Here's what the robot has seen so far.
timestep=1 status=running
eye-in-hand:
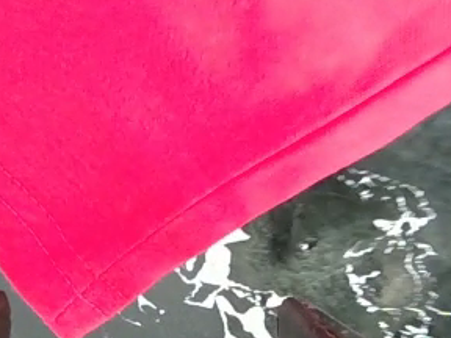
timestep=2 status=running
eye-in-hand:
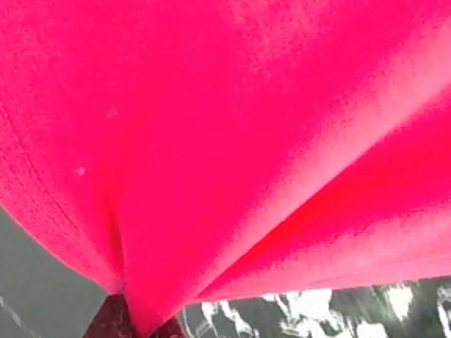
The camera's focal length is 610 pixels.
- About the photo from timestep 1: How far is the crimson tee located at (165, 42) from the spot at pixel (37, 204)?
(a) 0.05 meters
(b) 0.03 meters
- (a)
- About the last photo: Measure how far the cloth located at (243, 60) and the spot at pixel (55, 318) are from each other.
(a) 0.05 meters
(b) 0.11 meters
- (b)
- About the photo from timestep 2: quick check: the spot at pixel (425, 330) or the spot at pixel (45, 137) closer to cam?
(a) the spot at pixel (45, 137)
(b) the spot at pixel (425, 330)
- (a)
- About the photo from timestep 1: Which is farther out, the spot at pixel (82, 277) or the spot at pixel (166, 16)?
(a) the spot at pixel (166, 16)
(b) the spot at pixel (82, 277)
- (b)
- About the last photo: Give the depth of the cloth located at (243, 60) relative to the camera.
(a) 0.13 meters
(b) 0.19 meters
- (a)
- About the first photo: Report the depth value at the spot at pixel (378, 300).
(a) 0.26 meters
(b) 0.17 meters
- (b)
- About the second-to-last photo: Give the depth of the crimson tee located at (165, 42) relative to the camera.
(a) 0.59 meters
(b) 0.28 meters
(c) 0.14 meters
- (c)
